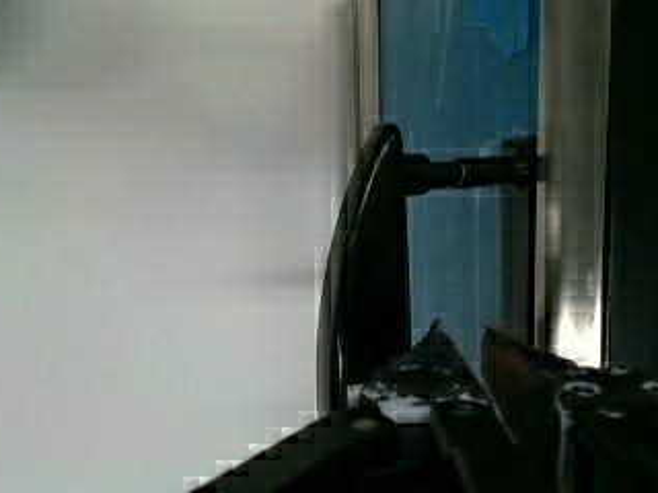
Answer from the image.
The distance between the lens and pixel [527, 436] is 5.0 in.
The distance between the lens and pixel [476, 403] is 4.5 in.
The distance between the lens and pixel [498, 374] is 5.8 in.
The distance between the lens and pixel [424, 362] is 5.4 in.
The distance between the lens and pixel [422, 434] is 4.3 in.
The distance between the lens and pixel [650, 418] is 4.3 in.
